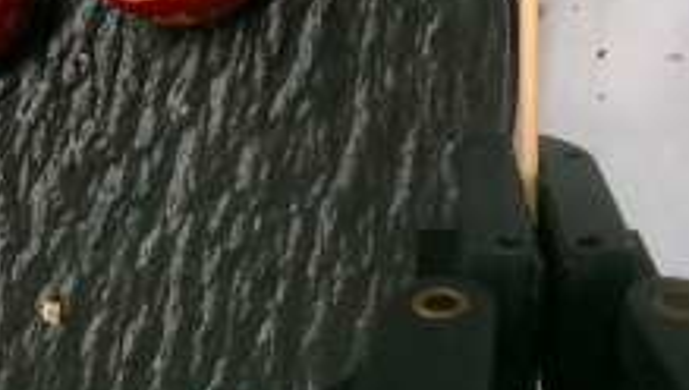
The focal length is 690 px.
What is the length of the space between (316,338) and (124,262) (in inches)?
1.54

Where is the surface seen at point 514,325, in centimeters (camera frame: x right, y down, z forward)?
(2.0, 1.5, 7.8)

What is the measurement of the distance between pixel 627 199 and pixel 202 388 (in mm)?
86

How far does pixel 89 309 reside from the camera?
0.435ft

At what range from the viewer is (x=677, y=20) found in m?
0.128

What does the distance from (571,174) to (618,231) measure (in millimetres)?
14

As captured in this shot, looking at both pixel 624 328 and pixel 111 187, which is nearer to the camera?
pixel 624 328

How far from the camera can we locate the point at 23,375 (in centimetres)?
13.3

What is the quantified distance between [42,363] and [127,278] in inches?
0.82

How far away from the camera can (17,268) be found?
13.6 centimetres

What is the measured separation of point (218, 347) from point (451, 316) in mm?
66

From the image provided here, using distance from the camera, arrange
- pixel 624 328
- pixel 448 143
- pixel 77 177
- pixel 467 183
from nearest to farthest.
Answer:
pixel 624 328 → pixel 467 183 → pixel 448 143 → pixel 77 177

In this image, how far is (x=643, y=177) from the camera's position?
0.420 feet

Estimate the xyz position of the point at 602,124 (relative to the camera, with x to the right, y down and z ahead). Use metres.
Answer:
(0.051, -0.014, 0.130)

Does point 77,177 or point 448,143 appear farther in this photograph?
point 77,177

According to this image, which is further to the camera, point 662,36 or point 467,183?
point 662,36

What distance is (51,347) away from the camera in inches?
5.24

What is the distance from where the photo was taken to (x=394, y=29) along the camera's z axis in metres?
0.120

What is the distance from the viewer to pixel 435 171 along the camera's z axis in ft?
0.376

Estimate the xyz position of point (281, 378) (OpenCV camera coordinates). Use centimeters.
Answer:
(-1.0, 3.1, 12.1)

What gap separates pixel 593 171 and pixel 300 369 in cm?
6.1

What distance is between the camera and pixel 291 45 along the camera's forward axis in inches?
5.05

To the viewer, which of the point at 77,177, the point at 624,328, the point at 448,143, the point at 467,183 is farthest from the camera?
the point at 77,177
